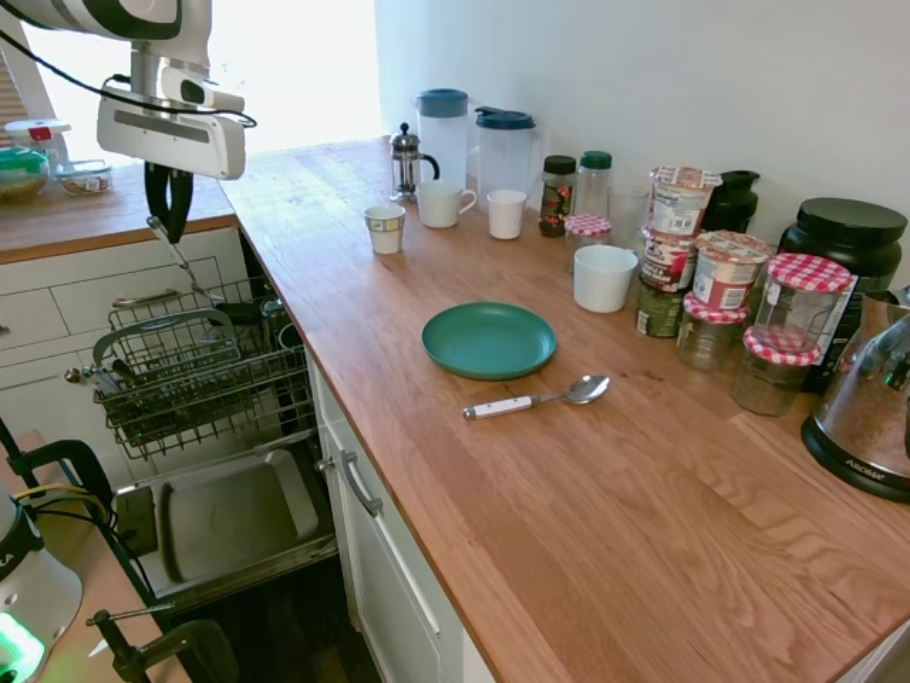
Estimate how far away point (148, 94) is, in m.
0.651
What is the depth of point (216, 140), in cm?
66.2
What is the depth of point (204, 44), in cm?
66.8
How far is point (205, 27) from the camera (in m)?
0.659
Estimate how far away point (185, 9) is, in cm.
63.0
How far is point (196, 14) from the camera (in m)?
0.642
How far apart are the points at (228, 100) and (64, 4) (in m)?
0.169
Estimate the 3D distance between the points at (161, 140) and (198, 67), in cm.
10.0
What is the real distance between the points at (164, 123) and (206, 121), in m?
0.069
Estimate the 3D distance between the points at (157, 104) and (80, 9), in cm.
12.4
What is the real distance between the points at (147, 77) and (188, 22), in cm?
8.0
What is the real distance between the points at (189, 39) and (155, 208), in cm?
21.2
